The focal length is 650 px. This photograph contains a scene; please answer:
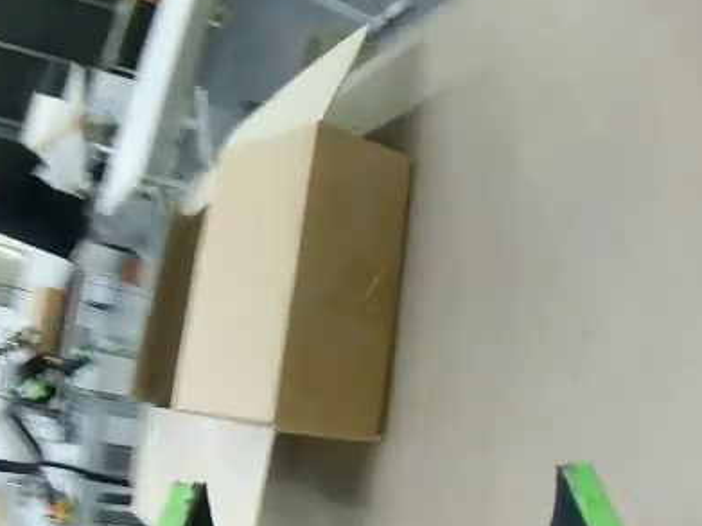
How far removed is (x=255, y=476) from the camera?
462mm

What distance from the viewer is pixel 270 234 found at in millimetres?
511

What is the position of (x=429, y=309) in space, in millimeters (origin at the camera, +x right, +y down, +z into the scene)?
(62, 36, 506)

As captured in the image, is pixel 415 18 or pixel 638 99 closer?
pixel 638 99

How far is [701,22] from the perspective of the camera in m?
0.336

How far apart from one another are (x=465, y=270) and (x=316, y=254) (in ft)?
0.374

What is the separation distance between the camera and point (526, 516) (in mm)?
370

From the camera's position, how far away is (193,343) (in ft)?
1.764

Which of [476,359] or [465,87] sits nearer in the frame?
[476,359]

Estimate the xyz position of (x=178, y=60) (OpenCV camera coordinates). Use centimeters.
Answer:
(-52.8, -62.9, 189.0)

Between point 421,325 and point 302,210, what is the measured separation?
0.129 metres

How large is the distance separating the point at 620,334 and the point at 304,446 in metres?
0.365

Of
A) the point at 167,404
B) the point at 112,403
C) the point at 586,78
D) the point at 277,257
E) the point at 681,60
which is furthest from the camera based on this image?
the point at 112,403

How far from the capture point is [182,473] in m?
0.599

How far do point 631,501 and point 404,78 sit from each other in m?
0.451

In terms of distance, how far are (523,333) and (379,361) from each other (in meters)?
0.143

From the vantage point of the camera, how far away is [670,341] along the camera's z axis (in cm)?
31.7

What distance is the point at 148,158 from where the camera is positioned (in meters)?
1.822

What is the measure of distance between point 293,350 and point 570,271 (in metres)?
0.207

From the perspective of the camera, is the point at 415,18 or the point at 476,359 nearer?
the point at 476,359

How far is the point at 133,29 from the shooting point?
5.629 metres

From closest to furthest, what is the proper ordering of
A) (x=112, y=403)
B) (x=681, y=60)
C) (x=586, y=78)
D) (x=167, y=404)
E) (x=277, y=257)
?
(x=681, y=60)
(x=586, y=78)
(x=277, y=257)
(x=167, y=404)
(x=112, y=403)

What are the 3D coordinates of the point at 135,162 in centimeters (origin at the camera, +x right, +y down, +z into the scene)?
(-67.0, -31.9, 193.7)
